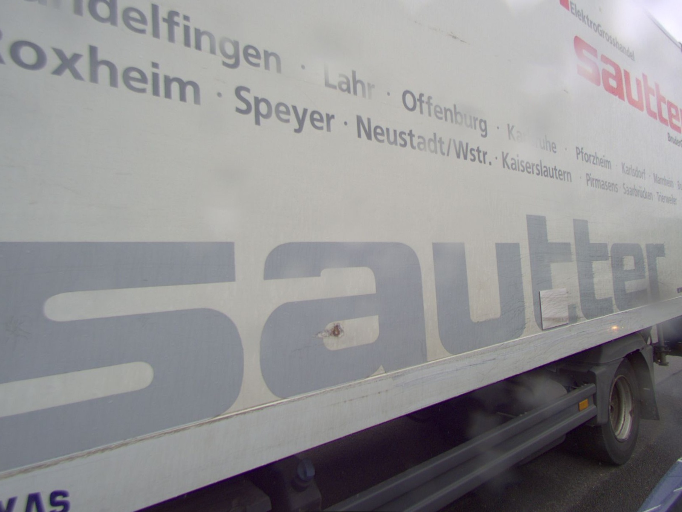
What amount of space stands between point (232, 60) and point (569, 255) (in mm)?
2124

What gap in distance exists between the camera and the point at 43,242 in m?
1.09

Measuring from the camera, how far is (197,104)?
4.77 feet

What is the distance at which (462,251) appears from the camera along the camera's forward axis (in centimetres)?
179

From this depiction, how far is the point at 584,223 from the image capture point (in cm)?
259

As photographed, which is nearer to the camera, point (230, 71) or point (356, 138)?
point (230, 71)

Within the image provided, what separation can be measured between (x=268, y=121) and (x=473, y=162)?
0.90 metres

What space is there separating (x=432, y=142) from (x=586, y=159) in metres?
1.57

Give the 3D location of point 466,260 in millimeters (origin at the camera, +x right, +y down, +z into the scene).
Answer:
(634, 23, 2104)

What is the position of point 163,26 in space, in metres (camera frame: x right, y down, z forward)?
(-0.42, -0.52, 1.01)

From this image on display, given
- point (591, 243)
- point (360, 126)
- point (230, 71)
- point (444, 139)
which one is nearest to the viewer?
point (230, 71)

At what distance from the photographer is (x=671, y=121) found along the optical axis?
388 centimetres

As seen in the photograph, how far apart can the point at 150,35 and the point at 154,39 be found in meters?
0.02

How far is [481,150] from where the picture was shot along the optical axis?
5.64 ft

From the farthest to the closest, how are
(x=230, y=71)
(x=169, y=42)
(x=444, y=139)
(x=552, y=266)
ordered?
1. (x=552, y=266)
2. (x=444, y=139)
3. (x=230, y=71)
4. (x=169, y=42)

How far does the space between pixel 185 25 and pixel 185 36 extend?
1.4 inches

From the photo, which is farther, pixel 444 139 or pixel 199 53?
pixel 444 139

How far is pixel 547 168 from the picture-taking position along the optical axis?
230 cm

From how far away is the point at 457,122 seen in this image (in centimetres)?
173

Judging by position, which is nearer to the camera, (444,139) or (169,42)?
(169,42)

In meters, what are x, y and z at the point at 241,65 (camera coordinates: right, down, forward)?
(-0.30, -0.55, 1.28)

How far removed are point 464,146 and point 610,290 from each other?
176 centimetres

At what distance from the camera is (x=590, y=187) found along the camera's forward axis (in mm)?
2674
